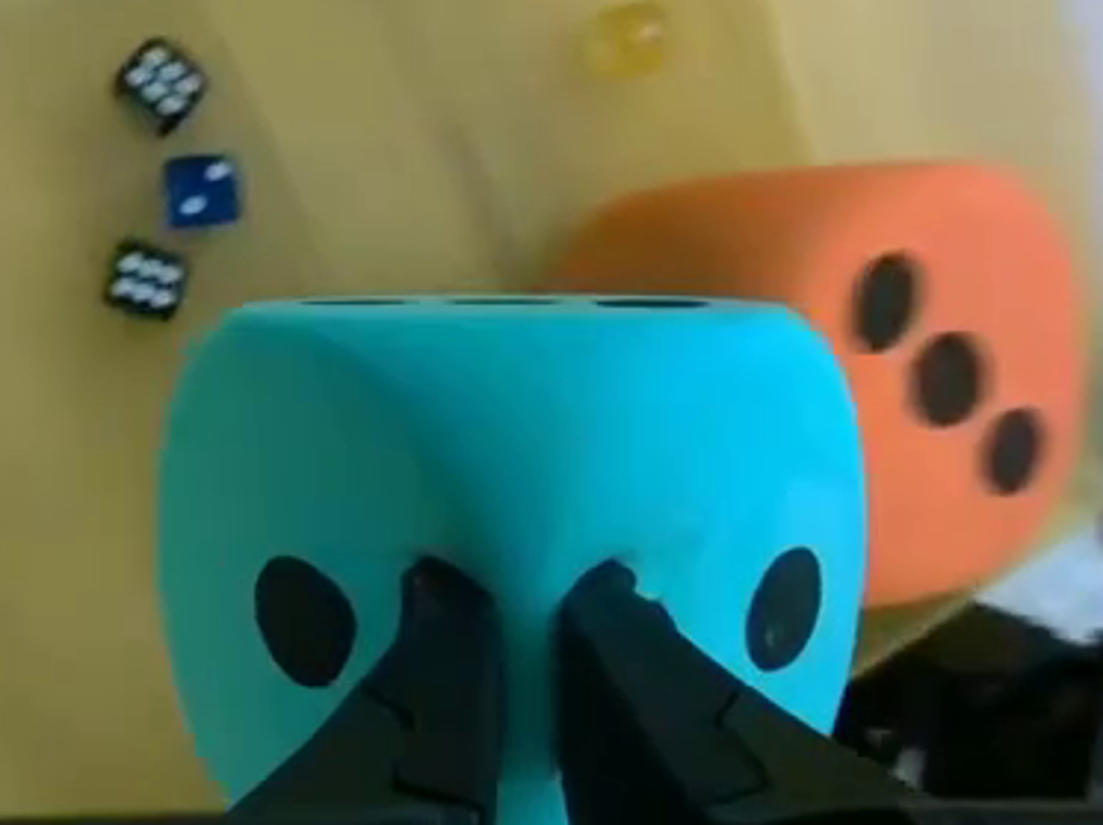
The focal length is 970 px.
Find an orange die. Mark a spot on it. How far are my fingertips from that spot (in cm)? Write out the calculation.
Where the fingertips would meet: pixel (545, 621), depth: about 10.9 cm
Orange die: pixel (912, 252), depth: about 16.6 cm
Forward = object depth - fingertip depth = 16.6 - 10.9 = 5.7 cm
Right of the fingertips: about 6.9 cm
Down from the fingertips: about -5.4 cm
Total distance = sqrt(forward^2 + right^2 + down^2) = sqrt(5.7^2 + 6.9^2 + (-5.4)^2) = 10.5 cm
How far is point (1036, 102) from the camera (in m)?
0.282
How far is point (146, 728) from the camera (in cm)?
21.0
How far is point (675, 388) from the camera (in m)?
0.104
